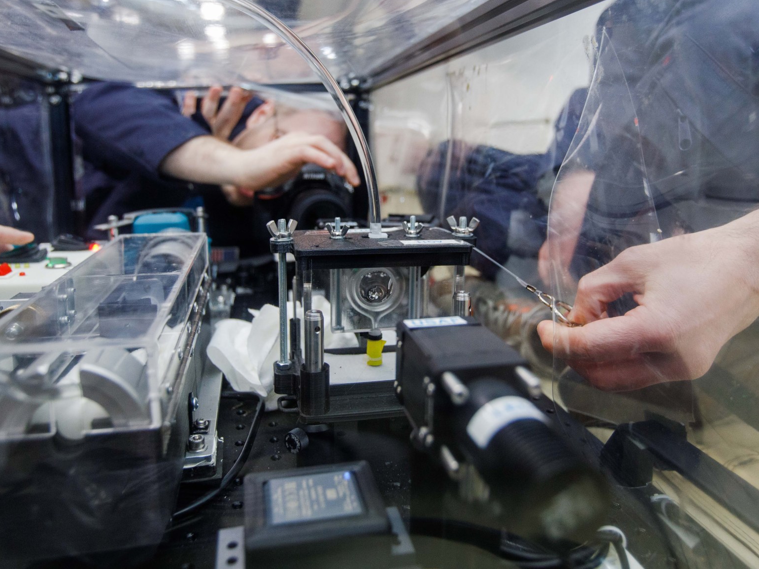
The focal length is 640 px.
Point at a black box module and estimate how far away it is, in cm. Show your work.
Location: (312, 505)
Edges: (246, 513), (380, 498)
Apparent size = √((380 - 246)² + (513 - 498)²) = 135 px
Physical size ≈ 6.7 cm
Distance = focal length × physical size / apparent size = 640 × 6.7 / 135 = 31.8 cm
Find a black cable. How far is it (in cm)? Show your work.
Location: (237, 459)
Edges: (175, 517), (263, 397)
Apparent size = √((263 - 175)² + (517 - 397)²) = 149 px
Physical size ≈ 10.0 cm
Distance = focal length × physical size / apparent size = 640 × 10.0 / 149 = 43.0 cm
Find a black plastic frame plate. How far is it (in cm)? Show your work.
Location: (380, 250)
Edges: (295, 250), (470, 248)
Apparent size = √((470 - 295)² + (250 - 248)²) = 175 px
Physical size ≈ 12.0 cm
Distance = focal length × physical size / apparent size = 640 × 12.0 / 175 = 43.9 cm
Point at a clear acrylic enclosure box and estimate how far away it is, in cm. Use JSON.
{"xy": [96, 341], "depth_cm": 34.7}
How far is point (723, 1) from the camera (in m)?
0.405
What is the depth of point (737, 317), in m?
0.377
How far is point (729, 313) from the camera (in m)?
0.379
